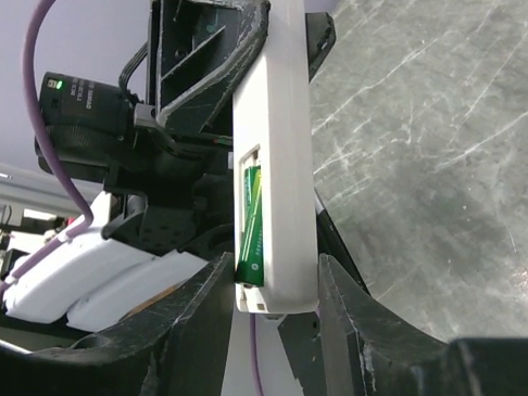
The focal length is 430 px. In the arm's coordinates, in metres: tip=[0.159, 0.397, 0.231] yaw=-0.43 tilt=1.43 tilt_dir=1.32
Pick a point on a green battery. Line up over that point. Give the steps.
Green battery: pixel (251, 262)
Going straight down, the gripper lands at: (276, 263)
Offset right in the picture ≈ 0.001 m
Offset up in the picture ≈ -0.002 m
Picture right, in the arm's axes = (cos(yaw), sin(yaw)) = (cos(-0.43), sin(-0.43)) = (0.909, -0.417)
Picture up, in the arm's axes = (-sin(yaw), cos(yaw)) = (0.417, 0.909)
Move = offset right × picture right + offset up × picture up = 0.001 × (0.909, -0.417) + (-0.002) × (0.417, 0.909) = (0.000, -0.002) m
Target = tip + move = (0.159, 0.397) + (0.000, -0.002) = (0.159, 0.395) m
Length of the move = √(0.000² + (-0.002)²) = 0.002 m
Lined up already (within 0.02 m)? 0.002 < 0.02, so yes
